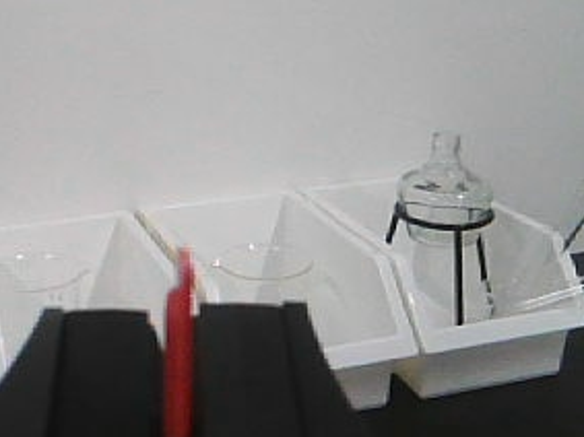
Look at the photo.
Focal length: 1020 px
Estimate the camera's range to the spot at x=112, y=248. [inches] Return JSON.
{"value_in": 35.0}

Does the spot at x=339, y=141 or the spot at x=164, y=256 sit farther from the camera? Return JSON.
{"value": "spot at x=339, y=141"}

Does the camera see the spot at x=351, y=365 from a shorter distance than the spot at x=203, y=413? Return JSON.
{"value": false}

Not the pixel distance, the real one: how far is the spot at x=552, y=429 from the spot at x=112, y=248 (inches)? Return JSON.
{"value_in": 14.9}

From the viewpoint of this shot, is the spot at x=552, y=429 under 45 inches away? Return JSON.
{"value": true}

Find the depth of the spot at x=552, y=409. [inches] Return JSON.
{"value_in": 32.9}

